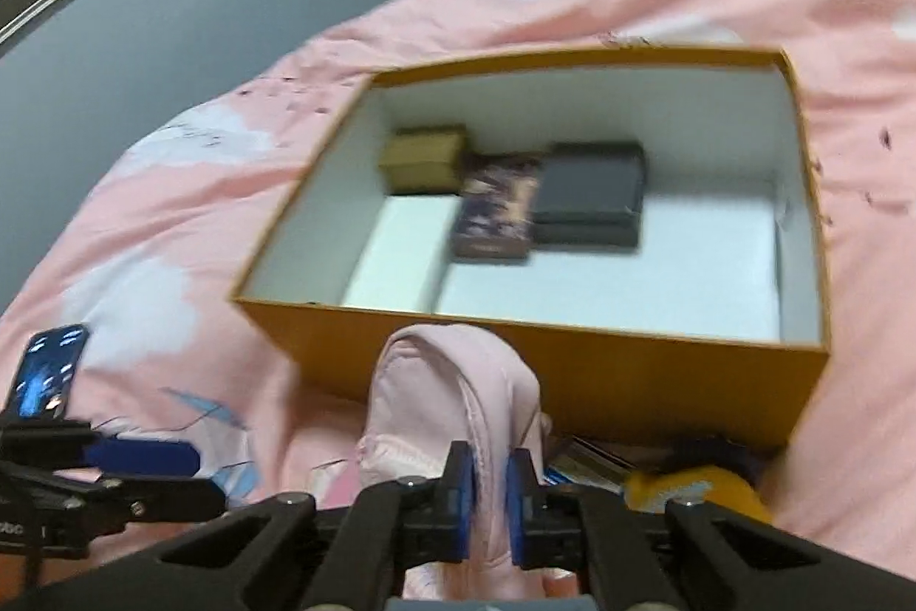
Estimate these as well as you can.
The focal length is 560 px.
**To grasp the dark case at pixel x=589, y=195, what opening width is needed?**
About 2.9 inches.

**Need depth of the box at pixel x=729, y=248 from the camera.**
About 13.6 inches.

